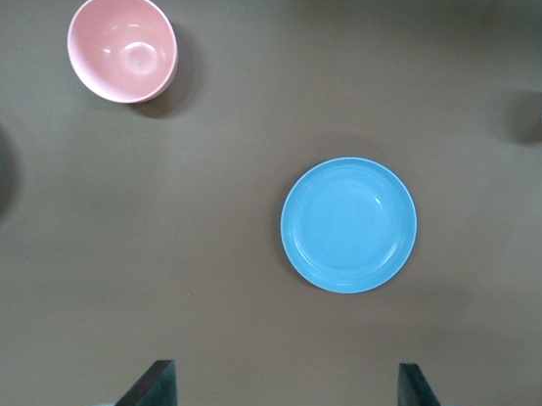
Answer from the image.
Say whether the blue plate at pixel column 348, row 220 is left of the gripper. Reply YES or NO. NO
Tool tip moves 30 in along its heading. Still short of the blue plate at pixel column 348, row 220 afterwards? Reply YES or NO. NO
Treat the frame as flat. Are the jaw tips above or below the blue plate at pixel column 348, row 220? below
